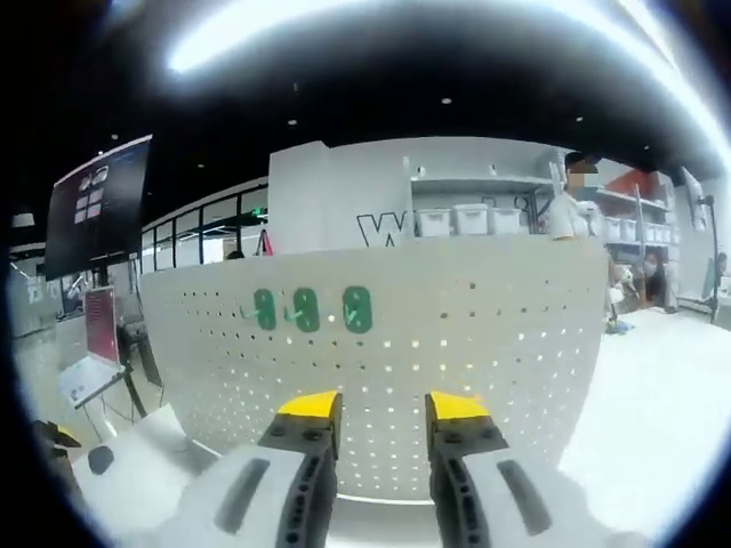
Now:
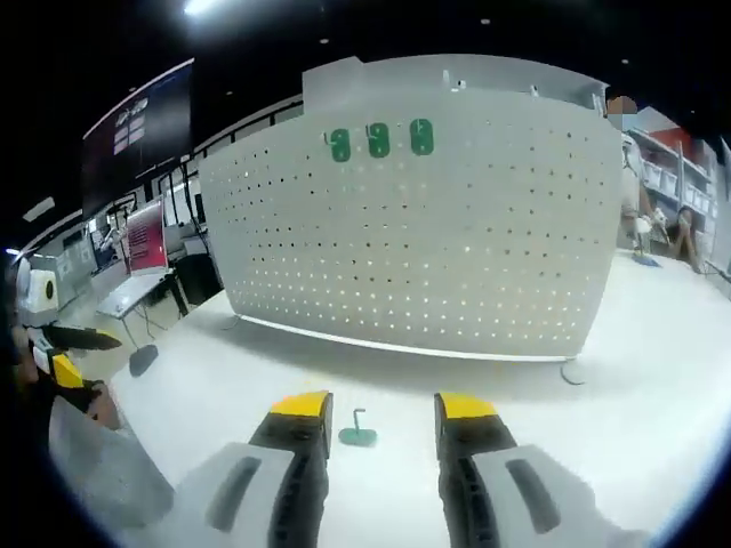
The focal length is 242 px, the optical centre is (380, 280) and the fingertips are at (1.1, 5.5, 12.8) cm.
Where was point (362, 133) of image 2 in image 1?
[289, 298]
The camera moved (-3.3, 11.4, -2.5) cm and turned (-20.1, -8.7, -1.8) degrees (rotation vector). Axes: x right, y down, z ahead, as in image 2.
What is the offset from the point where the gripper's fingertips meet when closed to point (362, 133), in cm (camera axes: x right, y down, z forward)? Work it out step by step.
In image 1: (289, 298)
Lens distortion: too large to triangulate
Depth ≈ 25.5 cm
Right of the camera ≈ -2.1 cm
Down from the camera ≈ -18.0 cm
Offset = (right, down, depth) - fingertips = (-2.1, -18.0, 25.5) - (1.1, 5.5, 12.8) = (-3.2, -23.5, 12.7) cm
Would closing now pinch that exact spot? no
